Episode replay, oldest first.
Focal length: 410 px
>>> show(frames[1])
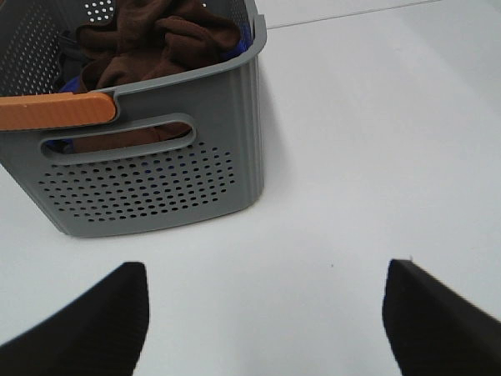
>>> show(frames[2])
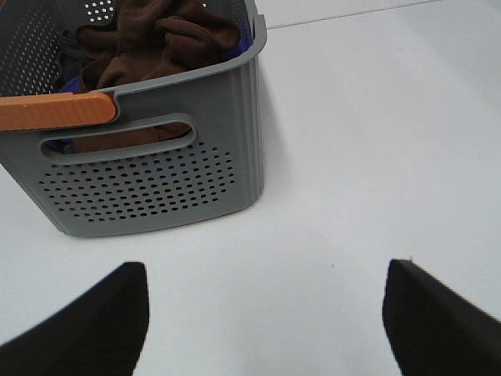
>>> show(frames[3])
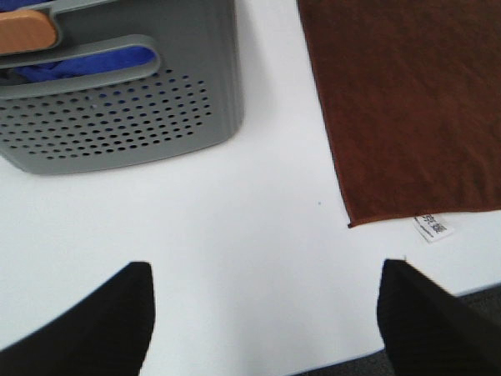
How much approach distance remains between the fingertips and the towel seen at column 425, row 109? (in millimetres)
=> 319 mm.
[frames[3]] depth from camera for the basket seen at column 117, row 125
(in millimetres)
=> 331 mm.
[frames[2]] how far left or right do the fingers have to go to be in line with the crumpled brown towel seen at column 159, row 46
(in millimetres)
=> Left by 111 mm.
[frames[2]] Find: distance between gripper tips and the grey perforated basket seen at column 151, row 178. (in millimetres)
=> 268 mm.
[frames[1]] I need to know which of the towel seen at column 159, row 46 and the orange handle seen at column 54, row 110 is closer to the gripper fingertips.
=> The orange handle.
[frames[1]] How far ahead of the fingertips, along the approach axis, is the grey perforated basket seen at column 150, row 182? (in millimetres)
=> 246 mm.
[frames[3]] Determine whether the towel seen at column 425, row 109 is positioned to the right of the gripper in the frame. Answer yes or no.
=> Yes.
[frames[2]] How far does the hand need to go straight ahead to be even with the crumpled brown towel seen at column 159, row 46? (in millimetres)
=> 379 mm.
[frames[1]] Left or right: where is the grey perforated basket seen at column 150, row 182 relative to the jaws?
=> Left.
